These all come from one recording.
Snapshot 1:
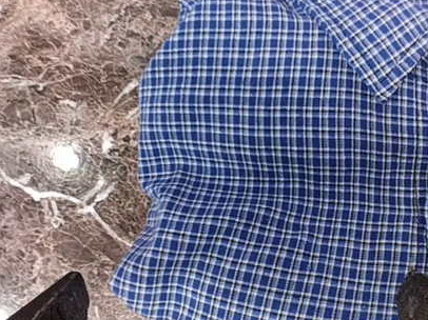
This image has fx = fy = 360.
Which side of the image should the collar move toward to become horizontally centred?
left
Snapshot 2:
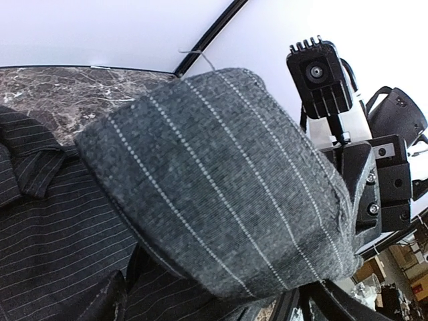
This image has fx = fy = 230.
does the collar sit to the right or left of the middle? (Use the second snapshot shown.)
left
